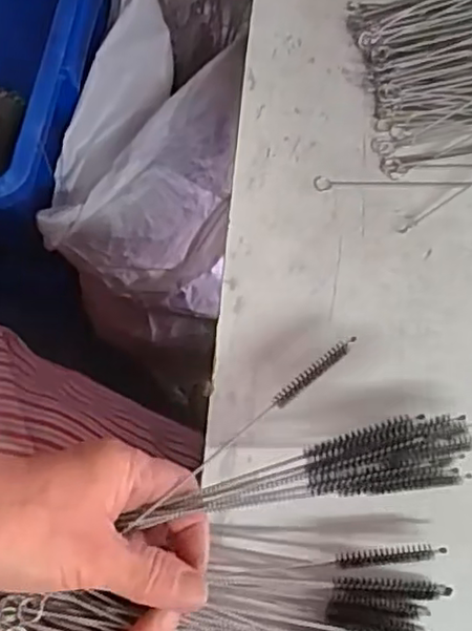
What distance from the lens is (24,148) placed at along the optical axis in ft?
1.895

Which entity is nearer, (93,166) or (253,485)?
(253,485)

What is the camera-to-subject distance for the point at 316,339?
0.382 meters

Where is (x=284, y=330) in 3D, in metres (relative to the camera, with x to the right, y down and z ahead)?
(0.027, 0.008, 0.382)

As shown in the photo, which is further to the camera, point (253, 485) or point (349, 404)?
point (349, 404)

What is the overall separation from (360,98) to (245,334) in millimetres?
167

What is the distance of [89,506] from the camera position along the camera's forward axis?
0.275 m

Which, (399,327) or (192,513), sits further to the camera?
(399,327)

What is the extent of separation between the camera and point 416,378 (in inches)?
14.89

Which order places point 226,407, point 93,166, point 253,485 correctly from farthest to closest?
point 93,166 → point 226,407 → point 253,485

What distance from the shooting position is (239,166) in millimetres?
409

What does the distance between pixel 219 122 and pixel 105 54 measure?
5.65 inches

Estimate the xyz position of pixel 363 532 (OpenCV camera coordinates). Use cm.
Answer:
(6.6, 11.2, 35.5)

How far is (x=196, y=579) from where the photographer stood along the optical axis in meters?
0.297

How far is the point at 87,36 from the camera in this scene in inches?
26.05

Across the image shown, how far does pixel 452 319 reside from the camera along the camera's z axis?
0.388 m

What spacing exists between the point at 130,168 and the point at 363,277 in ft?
0.985

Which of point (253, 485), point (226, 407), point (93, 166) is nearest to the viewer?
point (253, 485)

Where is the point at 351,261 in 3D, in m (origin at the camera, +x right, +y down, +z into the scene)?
(0.067, -0.031, 0.393)

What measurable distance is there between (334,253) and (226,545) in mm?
171

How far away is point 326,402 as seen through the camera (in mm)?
370

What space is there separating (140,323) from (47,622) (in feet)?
1.809

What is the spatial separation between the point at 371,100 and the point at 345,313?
13.7cm
